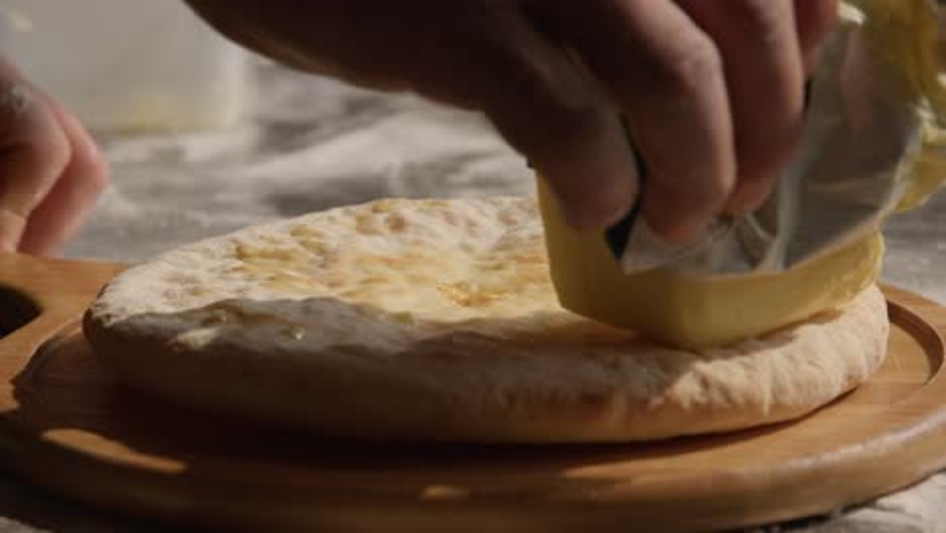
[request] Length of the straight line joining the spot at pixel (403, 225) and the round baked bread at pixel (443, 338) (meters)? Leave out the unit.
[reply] 0.147
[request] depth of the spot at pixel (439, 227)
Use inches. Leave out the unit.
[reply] 34.0
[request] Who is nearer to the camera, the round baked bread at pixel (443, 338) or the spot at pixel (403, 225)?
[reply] round baked bread at pixel (443, 338)
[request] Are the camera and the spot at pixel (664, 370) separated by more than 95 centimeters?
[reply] No
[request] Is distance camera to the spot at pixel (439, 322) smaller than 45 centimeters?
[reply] No
